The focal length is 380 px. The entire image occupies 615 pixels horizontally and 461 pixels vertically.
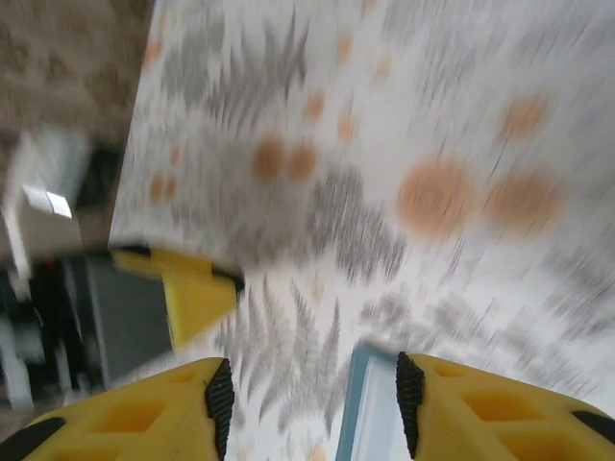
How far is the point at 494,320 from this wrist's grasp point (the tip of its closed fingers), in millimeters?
105

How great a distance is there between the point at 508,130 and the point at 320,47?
0.503 ft

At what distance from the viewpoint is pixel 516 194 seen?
6.39 inches

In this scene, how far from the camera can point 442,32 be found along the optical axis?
0.197m

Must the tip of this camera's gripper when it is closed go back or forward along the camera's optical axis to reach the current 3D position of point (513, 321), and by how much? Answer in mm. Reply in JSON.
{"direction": "forward", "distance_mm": 64}

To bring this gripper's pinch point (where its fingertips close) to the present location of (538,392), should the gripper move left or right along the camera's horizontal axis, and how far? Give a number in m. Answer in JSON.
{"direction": "right", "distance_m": 0.041}

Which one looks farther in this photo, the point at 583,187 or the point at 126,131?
the point at 126,131

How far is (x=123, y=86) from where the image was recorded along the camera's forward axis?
0.606 meters

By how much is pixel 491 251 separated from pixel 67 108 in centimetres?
62.9

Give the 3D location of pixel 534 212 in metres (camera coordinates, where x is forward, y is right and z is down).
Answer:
(0.157, 0.094, -0.007)

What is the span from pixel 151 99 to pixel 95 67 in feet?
0.540

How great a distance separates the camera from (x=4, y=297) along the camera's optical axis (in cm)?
16.3

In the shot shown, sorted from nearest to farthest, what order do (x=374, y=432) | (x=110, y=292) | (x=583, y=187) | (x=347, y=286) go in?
(x=583, y=187)
(x=110, y=292)
(x=374, y=432)
(x=347, y=286)

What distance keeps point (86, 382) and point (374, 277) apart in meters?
0.152

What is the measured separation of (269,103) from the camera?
0.302m

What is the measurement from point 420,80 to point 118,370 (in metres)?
0.210

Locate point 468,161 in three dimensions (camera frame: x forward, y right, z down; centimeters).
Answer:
(18.0, 7.6, -3.3)

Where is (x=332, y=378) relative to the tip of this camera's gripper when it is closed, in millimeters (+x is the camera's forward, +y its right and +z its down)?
(130, 12, 53)

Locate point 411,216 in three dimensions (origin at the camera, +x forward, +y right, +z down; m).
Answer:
(0.198, 0.053, -0.007)

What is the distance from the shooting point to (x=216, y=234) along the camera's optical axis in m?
0.336

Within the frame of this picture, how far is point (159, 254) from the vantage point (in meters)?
0.230

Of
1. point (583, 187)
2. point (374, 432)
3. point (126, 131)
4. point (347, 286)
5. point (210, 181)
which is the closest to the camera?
point (583, 187)

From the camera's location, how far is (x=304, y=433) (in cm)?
23.4

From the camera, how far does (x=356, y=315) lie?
0.216 metres

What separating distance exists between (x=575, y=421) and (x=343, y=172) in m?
0.191

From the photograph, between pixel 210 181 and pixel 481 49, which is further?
pixel 210 181

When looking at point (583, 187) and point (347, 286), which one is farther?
point (347, 286)
